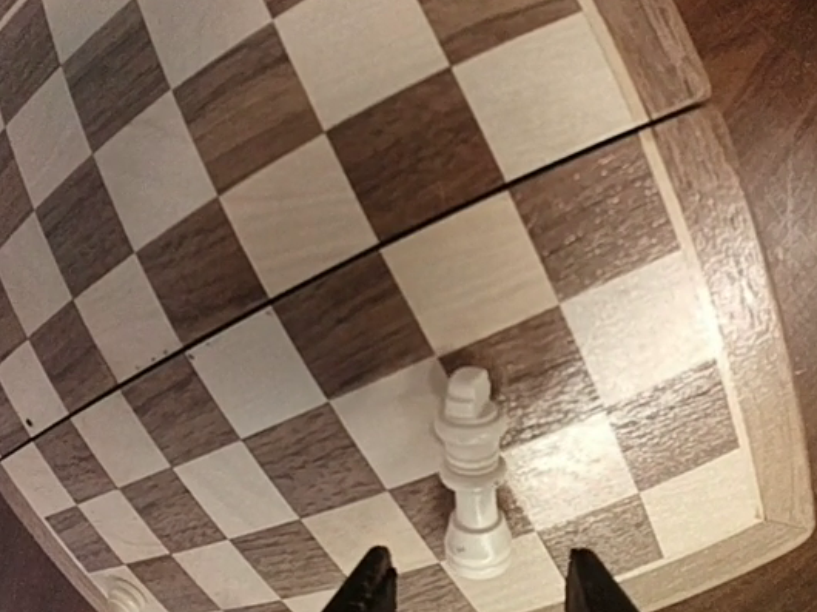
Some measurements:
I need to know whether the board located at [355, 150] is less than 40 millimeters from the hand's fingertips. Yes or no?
no

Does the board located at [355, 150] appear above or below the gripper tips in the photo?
above

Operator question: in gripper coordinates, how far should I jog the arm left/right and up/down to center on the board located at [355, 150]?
28 millimeters to the left and 73 millimeters up

